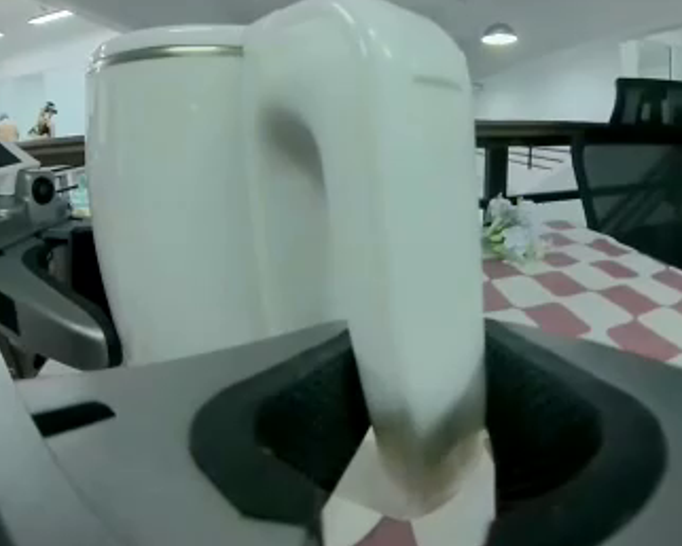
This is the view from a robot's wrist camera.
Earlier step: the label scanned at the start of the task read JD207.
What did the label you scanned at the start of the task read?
The label read JD207.
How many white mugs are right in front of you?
There is one white mug in front of you.
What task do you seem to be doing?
Grasping a mug by its handle.
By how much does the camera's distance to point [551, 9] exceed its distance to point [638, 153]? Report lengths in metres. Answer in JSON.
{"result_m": 2.242}
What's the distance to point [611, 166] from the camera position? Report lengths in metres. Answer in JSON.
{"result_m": 0.569}
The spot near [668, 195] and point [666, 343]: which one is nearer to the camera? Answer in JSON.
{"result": "point [666, 343]"}
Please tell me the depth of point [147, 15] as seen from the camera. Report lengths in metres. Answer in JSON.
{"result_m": 2.886}
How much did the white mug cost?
Can't tell its price from the photo.
